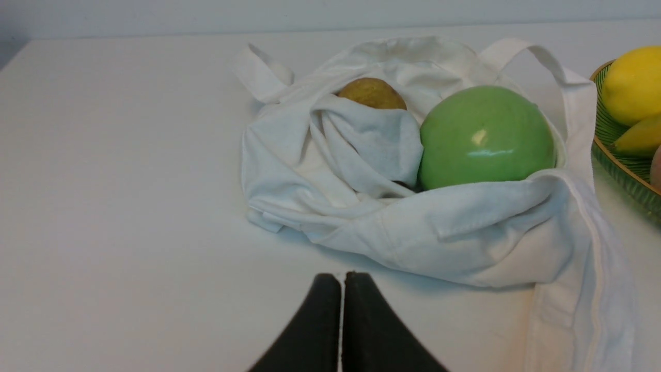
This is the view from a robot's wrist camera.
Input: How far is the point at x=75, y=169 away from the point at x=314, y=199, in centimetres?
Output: About 21.3 centimetres, straight-line.
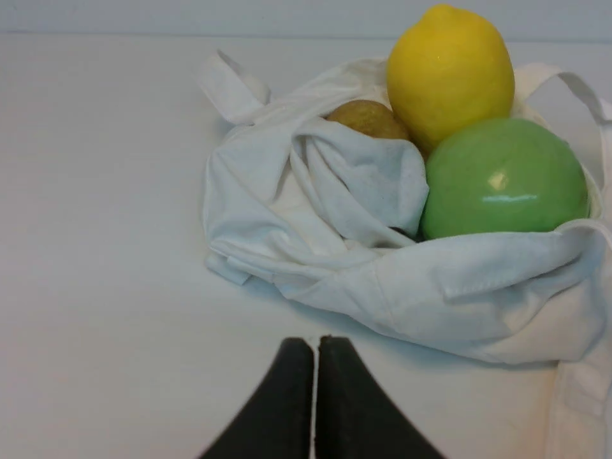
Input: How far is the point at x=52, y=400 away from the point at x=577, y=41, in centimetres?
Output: About 55.2 centimetres, straight-line.
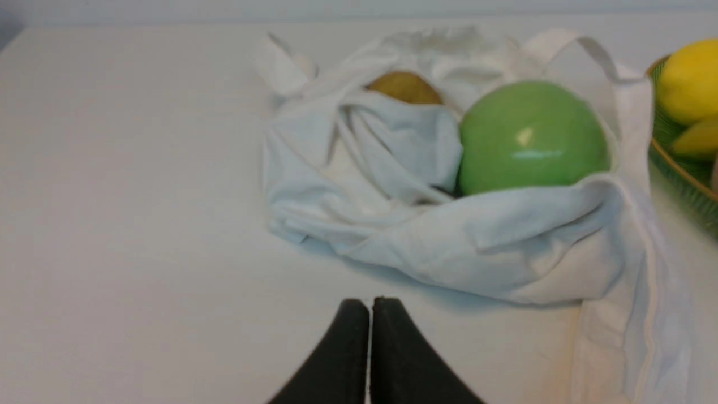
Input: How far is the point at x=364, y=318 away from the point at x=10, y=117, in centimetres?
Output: About 44.0 centimetres, straight-line.
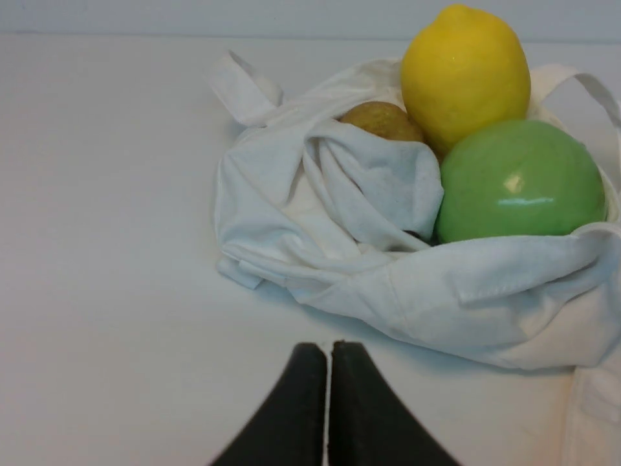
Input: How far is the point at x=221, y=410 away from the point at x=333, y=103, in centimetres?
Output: About 18.2 centimetres, straight-line.
